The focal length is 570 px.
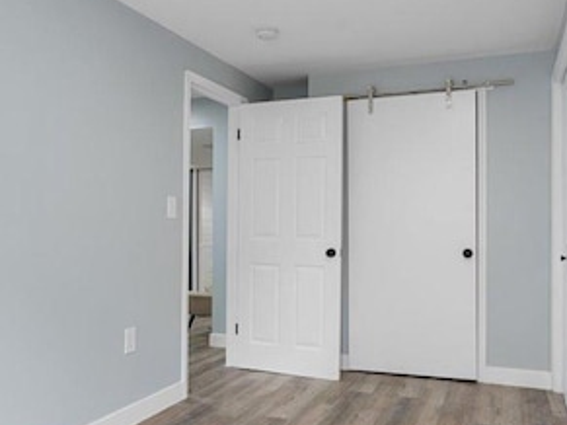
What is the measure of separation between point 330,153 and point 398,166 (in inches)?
20.8

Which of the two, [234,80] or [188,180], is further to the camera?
[234,80]

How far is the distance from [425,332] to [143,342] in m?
2.10

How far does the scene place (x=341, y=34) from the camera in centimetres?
364

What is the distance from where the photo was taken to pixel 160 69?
11.3ft

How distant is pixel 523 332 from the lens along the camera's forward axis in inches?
159

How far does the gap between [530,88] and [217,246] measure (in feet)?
9.31

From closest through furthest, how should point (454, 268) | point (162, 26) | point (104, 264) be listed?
point (104, 264) < point (162, 26) < point (454, 268)

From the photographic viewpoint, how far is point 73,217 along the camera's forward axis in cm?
270

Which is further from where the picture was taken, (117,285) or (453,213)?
(453,213)

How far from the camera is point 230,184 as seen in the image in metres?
4.55

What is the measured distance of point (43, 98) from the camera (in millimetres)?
2529

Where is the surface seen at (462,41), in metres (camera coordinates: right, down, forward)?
(1.18, -1.13, 3.84)

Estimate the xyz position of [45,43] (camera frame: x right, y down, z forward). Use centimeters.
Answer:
(-107, -76, 255)

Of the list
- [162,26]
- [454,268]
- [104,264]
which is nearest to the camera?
[104,264]

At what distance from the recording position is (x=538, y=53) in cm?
407

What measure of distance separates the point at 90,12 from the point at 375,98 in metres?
2.30

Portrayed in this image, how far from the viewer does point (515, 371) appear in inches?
159

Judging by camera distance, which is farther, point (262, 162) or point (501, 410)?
point (262, 162)

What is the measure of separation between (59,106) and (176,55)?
3.82 ft

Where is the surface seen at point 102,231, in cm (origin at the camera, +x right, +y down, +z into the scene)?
(-93, 10, 290)

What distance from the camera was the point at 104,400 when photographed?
2903mm

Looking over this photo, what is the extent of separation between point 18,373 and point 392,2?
8.54ft
